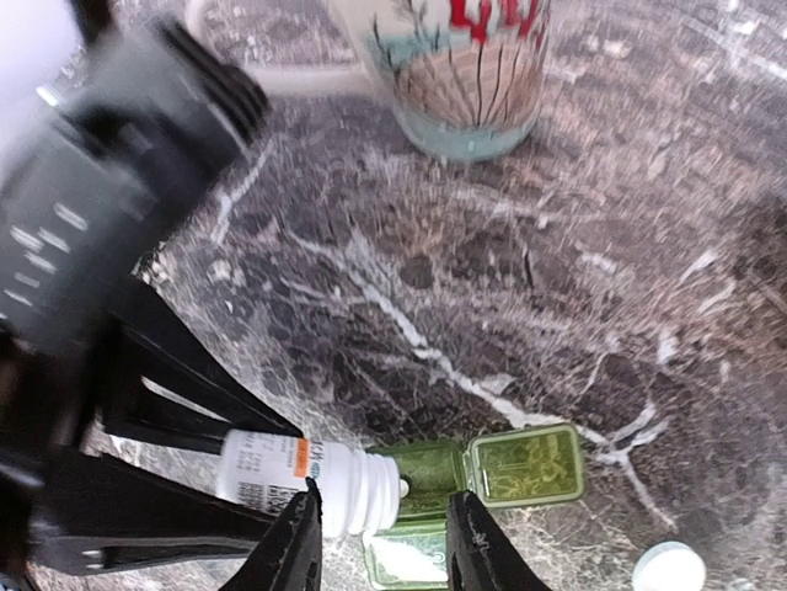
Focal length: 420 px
Suppose the frame gets spun around a half turn. Would the small white bottle at pixel (263, 468) then be to the left or right of the white round cap at pixel (670, 566)? -> Right
If a text caption were centered exactly between the small white bottle at pixel (263, 468) and the white round cap at pixel (670, 566), on which side of the caption would the small white bottle at pixel (263, 468) be: left or right? -> Left
